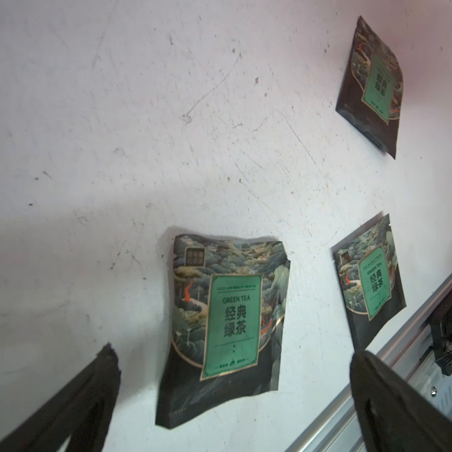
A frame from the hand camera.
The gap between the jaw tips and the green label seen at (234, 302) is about 4.4cm.
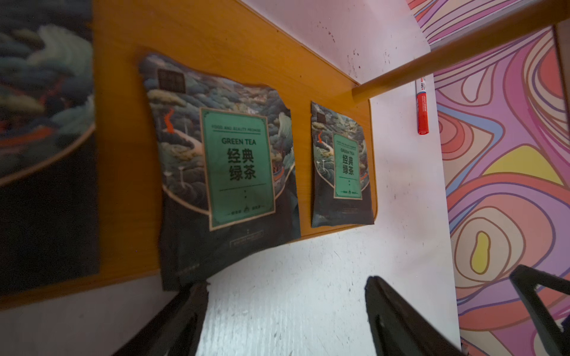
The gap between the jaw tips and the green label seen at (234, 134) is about 7.4cm.
